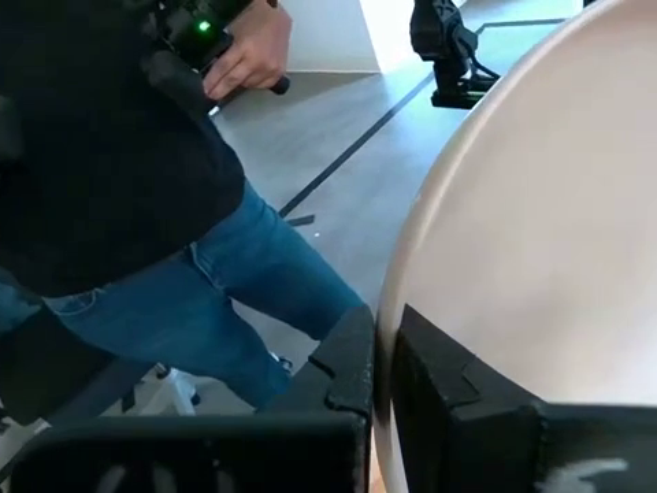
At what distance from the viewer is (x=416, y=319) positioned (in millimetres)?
94

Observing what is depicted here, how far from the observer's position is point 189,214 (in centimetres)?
65.7

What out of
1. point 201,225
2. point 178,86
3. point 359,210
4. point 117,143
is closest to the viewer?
point 178,86

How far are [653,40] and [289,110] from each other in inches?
130.86

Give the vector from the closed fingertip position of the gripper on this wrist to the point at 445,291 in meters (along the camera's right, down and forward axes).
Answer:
(0.018, -0.007, 0.007)

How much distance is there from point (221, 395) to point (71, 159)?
1154mm

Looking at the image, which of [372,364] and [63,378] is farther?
[63,378]

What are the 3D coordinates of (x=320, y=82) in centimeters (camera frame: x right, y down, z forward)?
(-5.5, -126.5, 343.9)

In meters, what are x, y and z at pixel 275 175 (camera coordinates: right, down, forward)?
(-0.309, -0.417, 2.643)

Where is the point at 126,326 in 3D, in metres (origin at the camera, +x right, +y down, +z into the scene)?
(-0.326, 0.130, 0.723)

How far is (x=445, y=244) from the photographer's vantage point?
11.1 cm

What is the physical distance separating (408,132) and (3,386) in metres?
2.111

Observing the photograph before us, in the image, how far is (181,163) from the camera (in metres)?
0.627

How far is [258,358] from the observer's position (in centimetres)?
92.5

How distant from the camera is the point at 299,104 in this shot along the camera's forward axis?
328.2 cm

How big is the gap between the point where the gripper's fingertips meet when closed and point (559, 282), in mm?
69

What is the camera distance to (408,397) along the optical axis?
3.09 inches

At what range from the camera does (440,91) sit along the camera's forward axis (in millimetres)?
792

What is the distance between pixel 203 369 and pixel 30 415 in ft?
1.535

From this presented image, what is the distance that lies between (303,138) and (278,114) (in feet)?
1.832

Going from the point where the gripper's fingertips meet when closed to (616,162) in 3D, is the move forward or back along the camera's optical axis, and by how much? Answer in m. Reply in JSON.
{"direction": "forward", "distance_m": 0.024}

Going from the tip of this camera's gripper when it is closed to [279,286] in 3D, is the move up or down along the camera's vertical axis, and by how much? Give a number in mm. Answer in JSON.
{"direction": "down", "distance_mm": 55}

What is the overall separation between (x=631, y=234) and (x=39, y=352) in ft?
4.184

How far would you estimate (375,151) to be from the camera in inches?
96.79

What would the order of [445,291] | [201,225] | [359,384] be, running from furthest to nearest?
[201,225] > [445,291] > [359,384]

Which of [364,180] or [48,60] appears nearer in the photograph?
[48,60]

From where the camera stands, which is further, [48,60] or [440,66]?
[440,66]
